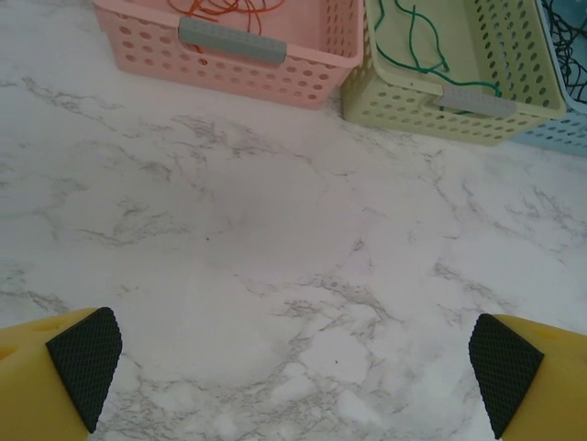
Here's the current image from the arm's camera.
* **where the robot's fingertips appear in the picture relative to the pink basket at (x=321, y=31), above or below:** below
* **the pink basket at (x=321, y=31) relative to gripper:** right: 0.024 meters, up: 0.062 meters, forward: 0.371 meters
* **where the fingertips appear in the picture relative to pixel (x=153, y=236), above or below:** below
